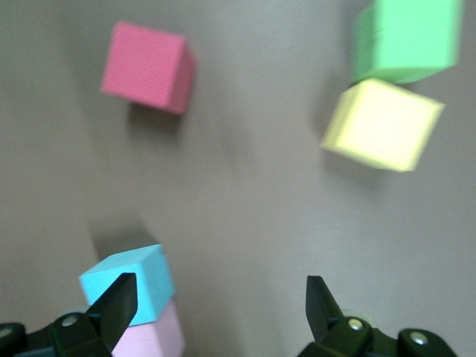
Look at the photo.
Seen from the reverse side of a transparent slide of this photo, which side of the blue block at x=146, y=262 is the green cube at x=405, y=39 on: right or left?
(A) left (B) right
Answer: A
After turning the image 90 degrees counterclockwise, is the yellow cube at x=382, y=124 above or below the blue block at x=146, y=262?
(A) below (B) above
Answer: B
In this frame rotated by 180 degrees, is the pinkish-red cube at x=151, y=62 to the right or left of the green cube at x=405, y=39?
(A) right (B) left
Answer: A
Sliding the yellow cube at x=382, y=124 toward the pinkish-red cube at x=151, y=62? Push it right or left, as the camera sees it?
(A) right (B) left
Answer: B
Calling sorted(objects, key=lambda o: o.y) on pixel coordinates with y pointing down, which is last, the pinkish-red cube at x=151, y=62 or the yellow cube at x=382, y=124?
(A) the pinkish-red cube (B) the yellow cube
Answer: B
